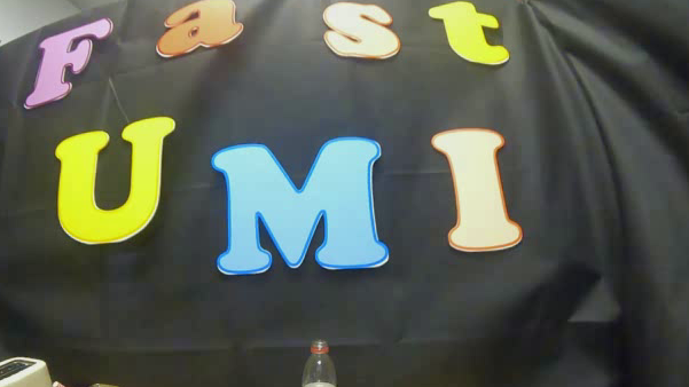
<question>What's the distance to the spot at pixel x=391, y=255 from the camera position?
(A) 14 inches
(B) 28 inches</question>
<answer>B</answer>
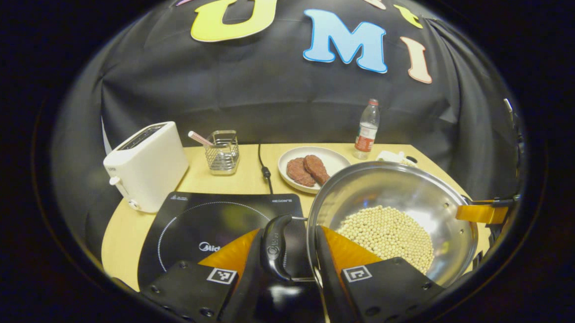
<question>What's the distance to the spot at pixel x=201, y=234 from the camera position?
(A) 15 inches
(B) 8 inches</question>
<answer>B</answer>
